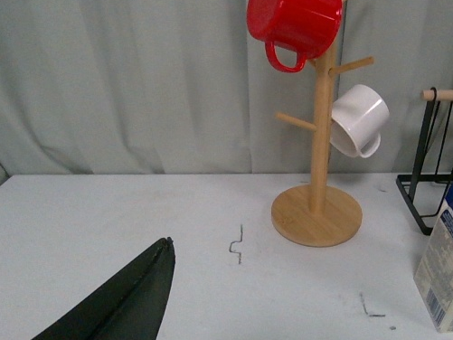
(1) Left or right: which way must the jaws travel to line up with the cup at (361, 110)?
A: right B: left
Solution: A: right
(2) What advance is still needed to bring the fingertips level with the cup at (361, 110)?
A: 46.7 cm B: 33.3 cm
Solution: B: 33.3 cm
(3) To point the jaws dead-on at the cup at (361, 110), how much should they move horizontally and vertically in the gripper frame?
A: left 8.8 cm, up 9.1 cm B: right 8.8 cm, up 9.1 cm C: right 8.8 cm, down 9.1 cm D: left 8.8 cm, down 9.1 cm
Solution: C: right 8.8 cm, down 9.1 cm
